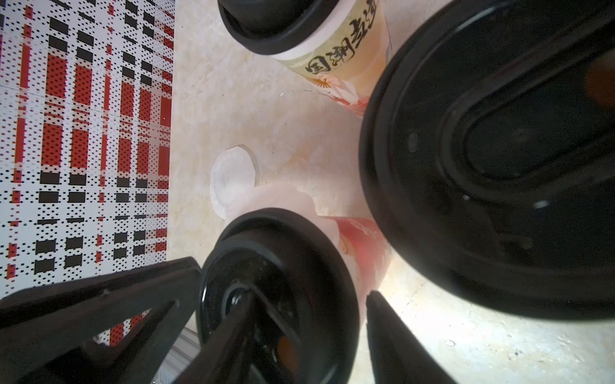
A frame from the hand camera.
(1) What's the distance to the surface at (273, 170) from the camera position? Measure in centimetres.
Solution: 32.3 cm
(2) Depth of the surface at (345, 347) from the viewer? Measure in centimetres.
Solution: 8.1 cm
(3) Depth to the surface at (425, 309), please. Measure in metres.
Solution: 0.218 m
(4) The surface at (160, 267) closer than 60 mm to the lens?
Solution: No
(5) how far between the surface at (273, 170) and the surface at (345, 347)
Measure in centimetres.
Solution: 26.4 cm
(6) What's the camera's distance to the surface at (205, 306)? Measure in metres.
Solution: 0.104 m
